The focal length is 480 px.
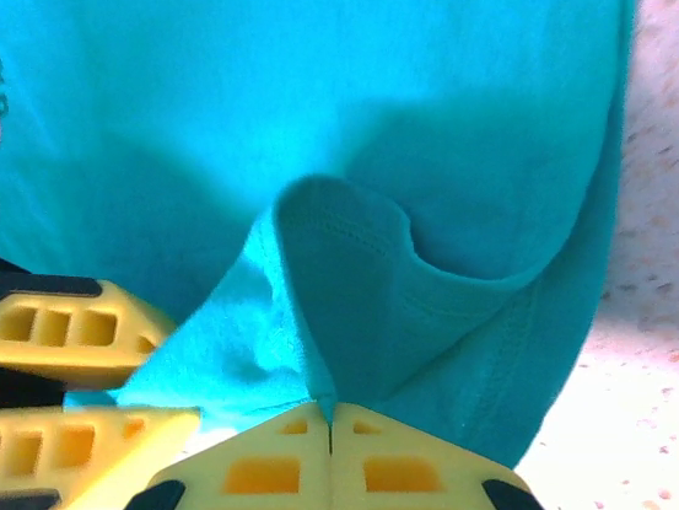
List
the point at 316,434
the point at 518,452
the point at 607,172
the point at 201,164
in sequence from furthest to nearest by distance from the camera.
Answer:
the point at 201,164 > the point at 518,452 > the point at 607,172 > the point at 316,434

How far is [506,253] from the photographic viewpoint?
120 millimetres

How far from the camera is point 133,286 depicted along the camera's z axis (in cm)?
20.8

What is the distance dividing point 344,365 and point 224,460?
0.069 meters

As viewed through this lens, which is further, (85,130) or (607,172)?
(85,130)

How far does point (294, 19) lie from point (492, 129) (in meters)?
0.069

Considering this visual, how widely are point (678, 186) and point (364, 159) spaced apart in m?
0.074

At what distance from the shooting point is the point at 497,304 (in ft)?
0.390

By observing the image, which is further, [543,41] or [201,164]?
[201,164]

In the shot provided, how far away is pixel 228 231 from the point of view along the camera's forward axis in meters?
0.170

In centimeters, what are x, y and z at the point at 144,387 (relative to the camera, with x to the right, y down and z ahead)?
(-5.3, 3.6, 12.8)

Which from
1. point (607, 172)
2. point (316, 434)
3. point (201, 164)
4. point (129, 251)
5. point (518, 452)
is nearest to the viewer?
point (316, 434)

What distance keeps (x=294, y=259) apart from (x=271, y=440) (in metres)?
0.063

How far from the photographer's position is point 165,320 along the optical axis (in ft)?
0.499

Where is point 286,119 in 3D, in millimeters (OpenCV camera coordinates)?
(-17, -42, 149)

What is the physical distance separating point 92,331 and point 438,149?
11.0 centimetres

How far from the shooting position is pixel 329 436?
0.250 ft

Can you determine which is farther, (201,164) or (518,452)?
(201,164)

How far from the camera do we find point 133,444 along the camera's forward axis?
0.126m

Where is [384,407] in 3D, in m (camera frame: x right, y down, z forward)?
(0.013, 0.044, 0.139)

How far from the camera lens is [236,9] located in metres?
0.153

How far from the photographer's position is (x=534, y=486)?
128mm
